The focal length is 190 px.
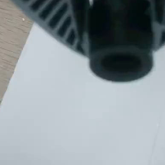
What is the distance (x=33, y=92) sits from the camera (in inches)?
9.72

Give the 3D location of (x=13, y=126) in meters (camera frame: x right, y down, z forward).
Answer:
(-0.084, 0.054, 0.250)

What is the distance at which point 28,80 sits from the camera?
24.5 centimetres

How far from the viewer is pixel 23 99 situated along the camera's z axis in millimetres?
247

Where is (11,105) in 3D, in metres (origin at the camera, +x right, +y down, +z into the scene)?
(-0.086, 0.029, 0.248)

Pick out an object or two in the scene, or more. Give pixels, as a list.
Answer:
- black sleeve [121, 61]

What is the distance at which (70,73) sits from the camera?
9.63 inches

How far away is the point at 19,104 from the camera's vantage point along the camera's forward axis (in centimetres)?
24.8

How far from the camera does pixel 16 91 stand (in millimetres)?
246

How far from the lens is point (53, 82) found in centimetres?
24.6

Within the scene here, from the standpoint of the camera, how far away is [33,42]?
0.239m
